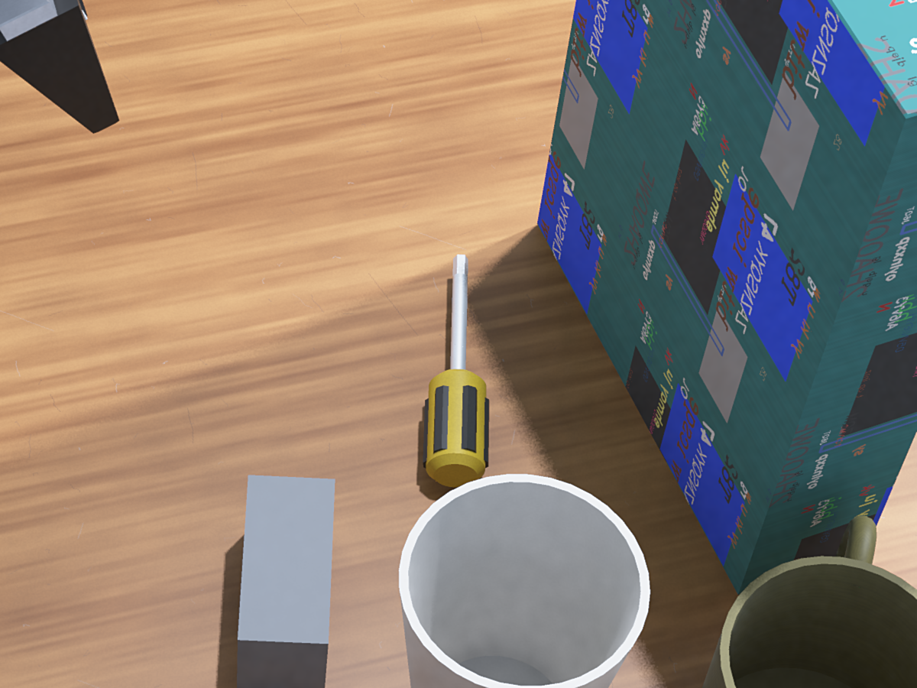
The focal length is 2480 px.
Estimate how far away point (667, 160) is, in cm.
88.8
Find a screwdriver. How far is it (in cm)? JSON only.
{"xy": [457, 404], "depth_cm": 95.5}
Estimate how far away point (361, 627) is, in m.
0.923
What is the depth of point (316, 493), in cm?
90.7
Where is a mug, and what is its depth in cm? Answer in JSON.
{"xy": [821, 624], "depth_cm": 89.5}
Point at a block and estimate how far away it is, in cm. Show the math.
Position in the image: (286, 582)
Edges: (242, 581), (330, 585)
Span in the image = sqrt((330 - 242)**2 + (585 - 581)**2) = 88 px
Actual span ~ 3.2 cm
Depth = focal length * actual span / span in the image = 2480 * 3.2 / 88 = 90.2 cm
